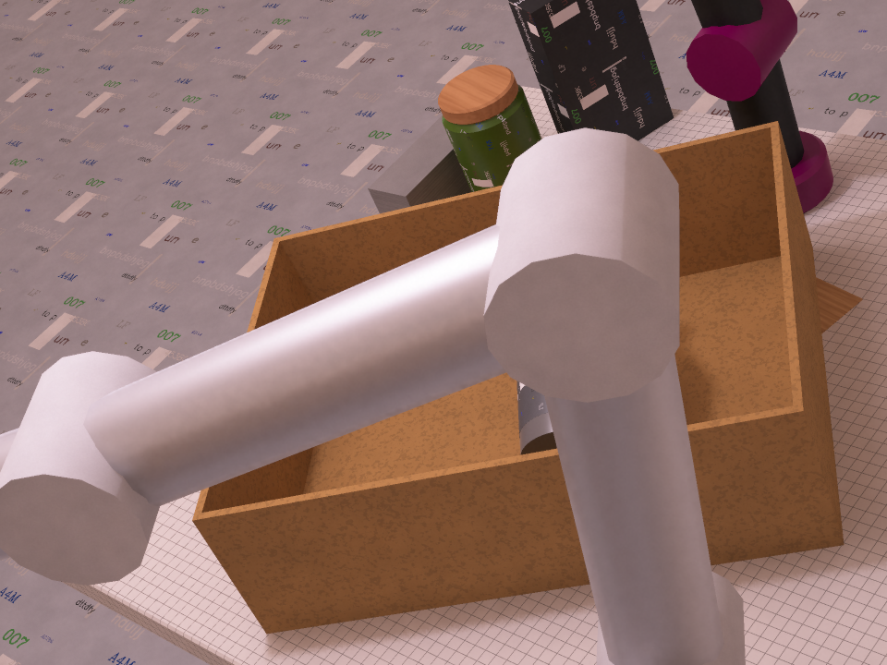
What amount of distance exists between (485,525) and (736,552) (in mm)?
160

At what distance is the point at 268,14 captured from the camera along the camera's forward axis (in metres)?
3.48

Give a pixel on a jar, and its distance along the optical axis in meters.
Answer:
(487, 123), 1.352 meters

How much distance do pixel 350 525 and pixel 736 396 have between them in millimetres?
293

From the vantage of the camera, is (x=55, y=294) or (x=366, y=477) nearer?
(x=366, y=477)

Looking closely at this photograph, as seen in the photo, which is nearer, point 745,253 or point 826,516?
point 826,516

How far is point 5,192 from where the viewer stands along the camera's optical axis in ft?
10.78

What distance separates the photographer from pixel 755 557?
1044 millimetres

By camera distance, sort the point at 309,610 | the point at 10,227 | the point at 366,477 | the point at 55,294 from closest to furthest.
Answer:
1. the point at 309,610
2. the point at 366,477
3. the point at 55,294
4. the point at 10,227

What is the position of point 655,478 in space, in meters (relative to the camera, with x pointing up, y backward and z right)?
(-0.066, -0.743, 0.096)

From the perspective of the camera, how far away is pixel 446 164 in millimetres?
1425

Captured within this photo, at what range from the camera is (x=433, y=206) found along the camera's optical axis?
4.121ft

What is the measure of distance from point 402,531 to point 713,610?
0.940 ft

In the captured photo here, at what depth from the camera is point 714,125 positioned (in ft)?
4.66

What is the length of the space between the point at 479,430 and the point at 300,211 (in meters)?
1.66

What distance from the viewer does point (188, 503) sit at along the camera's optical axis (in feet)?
4.22

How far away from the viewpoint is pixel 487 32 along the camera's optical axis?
3.08 m

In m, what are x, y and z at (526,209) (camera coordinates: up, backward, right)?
(0.051, -0.679, 0.034)
